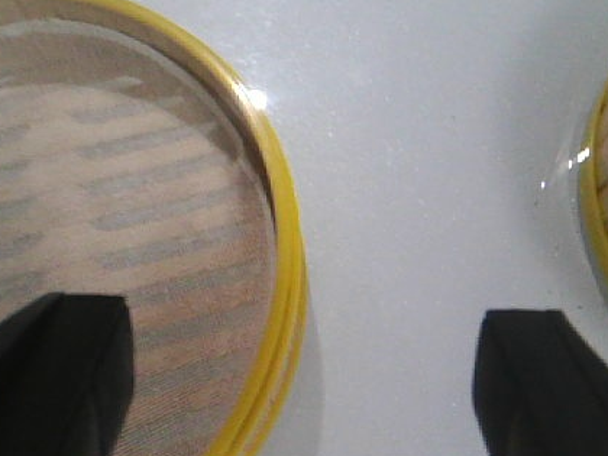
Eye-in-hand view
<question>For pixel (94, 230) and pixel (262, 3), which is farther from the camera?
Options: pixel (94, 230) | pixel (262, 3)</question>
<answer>pixel (262, 3)</answer>
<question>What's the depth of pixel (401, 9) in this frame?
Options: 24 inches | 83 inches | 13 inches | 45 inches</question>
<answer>13 inches</answer>
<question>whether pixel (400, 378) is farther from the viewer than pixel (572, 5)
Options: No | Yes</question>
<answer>No</answer>
